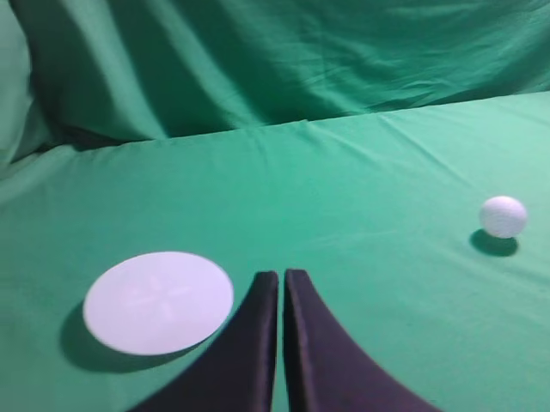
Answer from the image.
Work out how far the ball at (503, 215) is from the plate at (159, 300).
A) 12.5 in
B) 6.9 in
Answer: A) 12.5 in
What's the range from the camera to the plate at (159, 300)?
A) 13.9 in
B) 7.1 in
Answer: A) 13.9 in
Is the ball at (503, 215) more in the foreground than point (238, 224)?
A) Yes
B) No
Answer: A) Yes
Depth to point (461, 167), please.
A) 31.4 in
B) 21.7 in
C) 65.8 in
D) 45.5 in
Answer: B) 21.7 in
